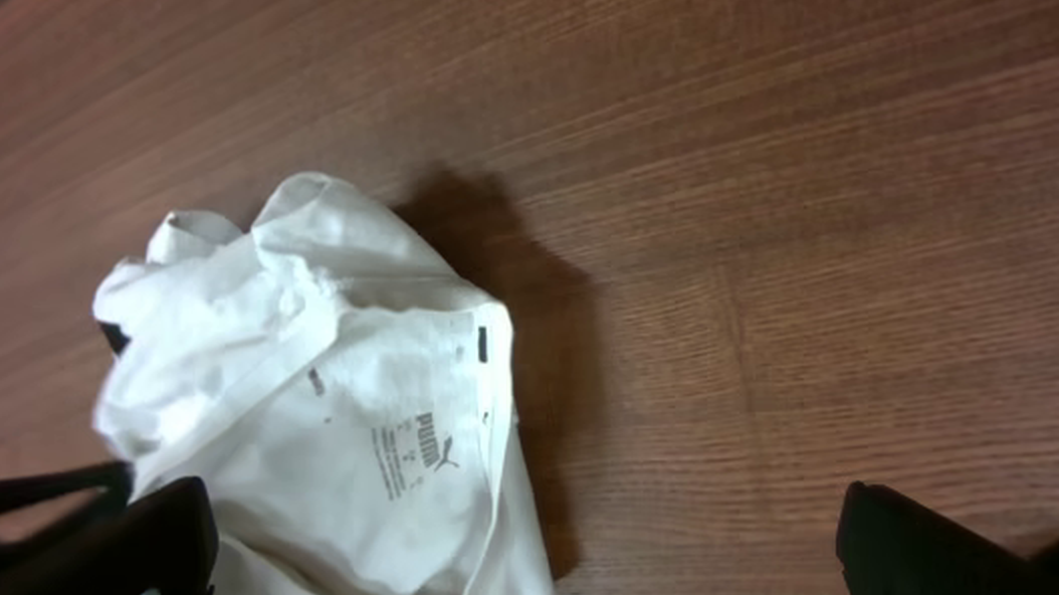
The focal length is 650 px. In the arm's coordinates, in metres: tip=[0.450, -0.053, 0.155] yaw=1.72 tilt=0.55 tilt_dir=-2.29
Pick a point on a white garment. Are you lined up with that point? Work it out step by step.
White garment: at (308, 386)
Where the gripper would land: (704, 359)
Gap right in the picture ~ -0.143 m
Gap up in the picture ~ -0.012 m
Picture right, in the arm's axes = (cos(yaw), sin(yaw)) = (cos(1.72), sin(1.72)) = (-0.149, 0.989)
Picture up, in the arm's axes = (-sin(yaw), cos(yaw)) = (-0.989, -0.149)
Move = gap right * picture right + gap up * picture up = -0.143 * (-0.149, 0.989) + (-0.012) * (-0.989, -0.149) = (0.033, -0.140) m
Target = tip + move = (0.450, -0.053) + (0.033, -0.140) = (0.483, -0.193) m
Distance to move = sqrt(0.033**2 + (-0.140)**2) = 0.144 m
Lined up (within 0.02 m)? 0.144 >= 0.02, so no
